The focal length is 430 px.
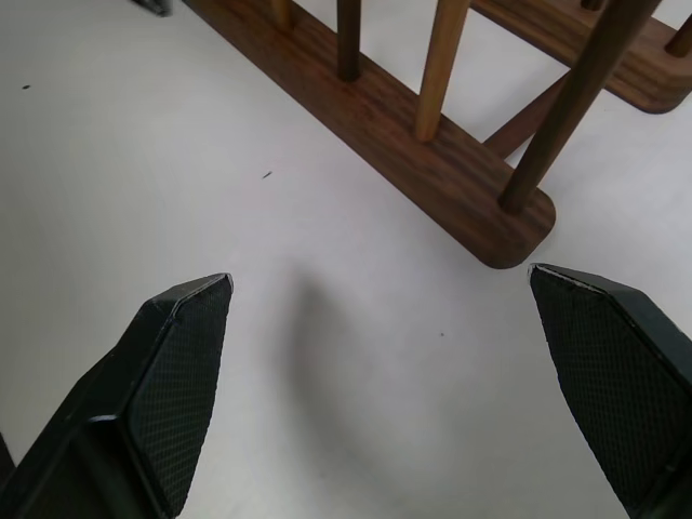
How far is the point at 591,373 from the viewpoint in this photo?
7.7 centimetres

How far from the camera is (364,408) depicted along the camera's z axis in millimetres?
125

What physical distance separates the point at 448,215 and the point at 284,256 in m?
0.059

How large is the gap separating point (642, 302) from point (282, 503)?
0.325 feet

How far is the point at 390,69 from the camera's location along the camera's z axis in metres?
0.188

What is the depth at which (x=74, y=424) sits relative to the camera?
0.176 ft

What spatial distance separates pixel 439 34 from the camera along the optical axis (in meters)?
0.120

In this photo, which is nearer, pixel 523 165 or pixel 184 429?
pixel 184 429

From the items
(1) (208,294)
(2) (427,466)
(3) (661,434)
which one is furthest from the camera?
(2) (427,466)

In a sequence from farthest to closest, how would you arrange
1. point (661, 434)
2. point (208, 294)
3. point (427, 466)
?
point (427, 466) > point (208, 294) > point (661, 434)

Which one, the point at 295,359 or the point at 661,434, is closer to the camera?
the point at 661,434

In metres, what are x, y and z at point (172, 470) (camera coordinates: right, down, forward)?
(-0.027, 0.034, 0.067)

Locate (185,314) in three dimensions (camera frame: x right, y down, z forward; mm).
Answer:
(-27, 10, 74)

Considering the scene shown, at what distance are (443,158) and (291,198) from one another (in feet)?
0.186

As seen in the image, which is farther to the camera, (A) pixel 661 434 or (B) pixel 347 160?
(B) pixel 347 160

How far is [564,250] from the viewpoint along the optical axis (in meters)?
0.144

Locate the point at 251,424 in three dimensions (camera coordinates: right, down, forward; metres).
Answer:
(-0.026, 0.048, 0.123)

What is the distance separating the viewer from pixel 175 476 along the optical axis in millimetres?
68

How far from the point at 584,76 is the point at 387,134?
0.231ft

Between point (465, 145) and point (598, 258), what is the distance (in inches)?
2.33

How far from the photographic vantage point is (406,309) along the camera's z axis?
138 millimetres

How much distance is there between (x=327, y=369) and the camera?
0.130m

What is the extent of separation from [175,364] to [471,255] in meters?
0.107
